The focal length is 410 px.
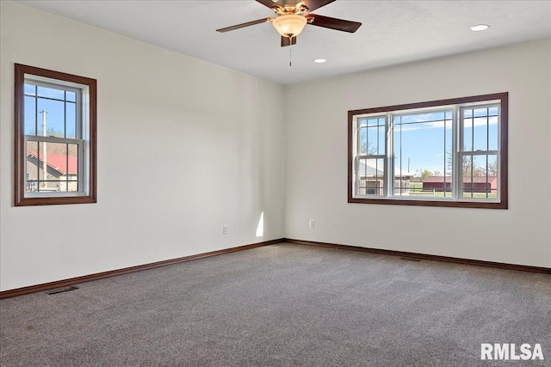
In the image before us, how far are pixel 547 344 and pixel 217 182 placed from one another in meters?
4.28

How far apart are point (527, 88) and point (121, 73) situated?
4.78 m

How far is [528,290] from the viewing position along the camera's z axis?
394 centimetres

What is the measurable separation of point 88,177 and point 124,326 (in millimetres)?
2013

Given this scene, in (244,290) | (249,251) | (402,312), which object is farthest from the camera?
(249,251)

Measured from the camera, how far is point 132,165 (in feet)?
15.6

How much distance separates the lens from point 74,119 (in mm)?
4355

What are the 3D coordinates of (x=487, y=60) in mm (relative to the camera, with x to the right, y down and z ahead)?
(2667, -1547, 5105)

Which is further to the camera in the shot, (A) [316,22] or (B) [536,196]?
(B) [536,196]

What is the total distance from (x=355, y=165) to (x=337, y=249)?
4.42 ft

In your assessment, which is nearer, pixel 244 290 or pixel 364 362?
pixel 364 362

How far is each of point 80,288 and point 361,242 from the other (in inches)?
154

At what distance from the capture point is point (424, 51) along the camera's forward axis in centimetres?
514

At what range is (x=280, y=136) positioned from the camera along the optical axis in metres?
7.02

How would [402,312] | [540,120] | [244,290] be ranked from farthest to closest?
1. [540,120]
2. [244,290]
3. [402,312]

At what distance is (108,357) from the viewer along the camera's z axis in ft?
8.04

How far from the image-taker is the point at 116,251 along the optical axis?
4621mm

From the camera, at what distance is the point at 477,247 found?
5.18m

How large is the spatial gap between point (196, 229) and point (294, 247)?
5.50ft

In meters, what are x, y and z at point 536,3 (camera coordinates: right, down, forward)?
(2.39, -1.65, 3.71)

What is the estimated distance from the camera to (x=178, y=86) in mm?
5312

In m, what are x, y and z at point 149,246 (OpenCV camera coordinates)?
(-1.54, 0.77, 4.97)
